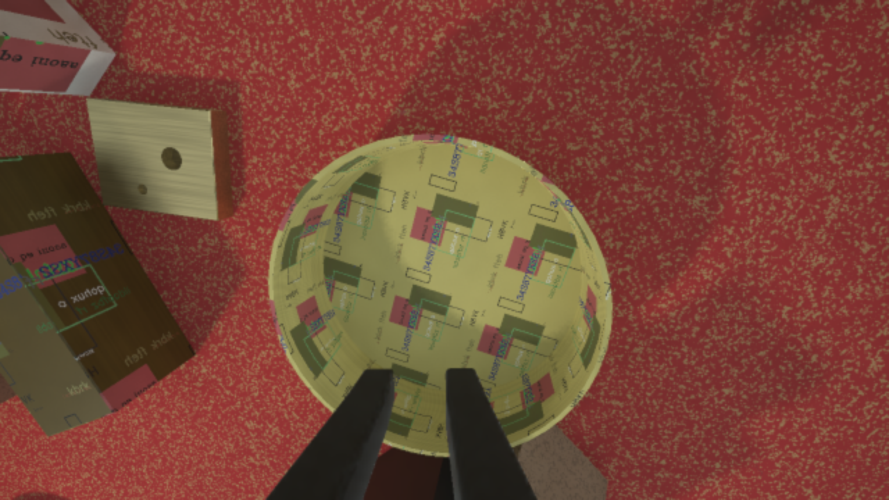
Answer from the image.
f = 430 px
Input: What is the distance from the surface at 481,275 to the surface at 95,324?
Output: 0.203 m.
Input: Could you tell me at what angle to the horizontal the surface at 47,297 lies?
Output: 90 degrees.
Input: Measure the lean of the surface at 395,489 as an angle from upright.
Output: 0 degrees.
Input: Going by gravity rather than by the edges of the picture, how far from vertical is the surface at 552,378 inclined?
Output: 5 degrees.
